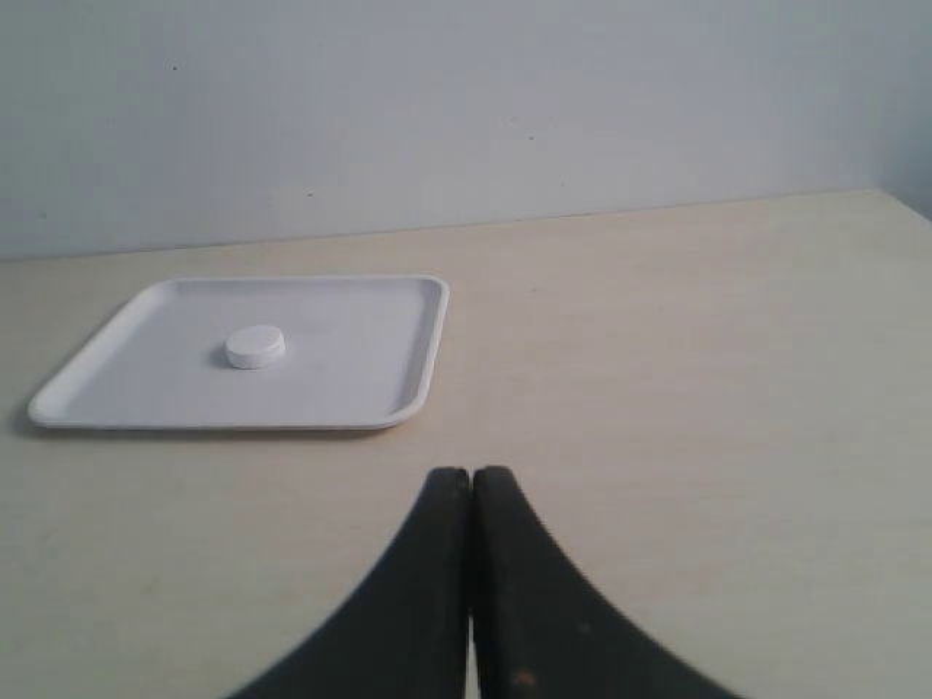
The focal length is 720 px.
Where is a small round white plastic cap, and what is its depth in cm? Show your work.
Position in the image: (255, 345)
Edges: (224, 347), (286, 347)
Span in the image = 286 - 224 = 62 px
True span: about 4.2 cm
Distance = focal length * true span / span in the image = 720 * 4.2 / 62 = 48.8 cm
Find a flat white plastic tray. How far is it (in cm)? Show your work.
Position in the image: (364, 350)
Edges: (72, 357), (436, 352)
Span in the image = sqrt((436 - 72)^2 + (357 - 352)^2) = 364 px
True span: about 26.4 cm
Distance = focal length * true span / span in the image = 720 * 26.4 / 364 = 52.2 cm
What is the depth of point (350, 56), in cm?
61.0
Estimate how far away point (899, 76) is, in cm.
63.1
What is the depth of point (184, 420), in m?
0.46
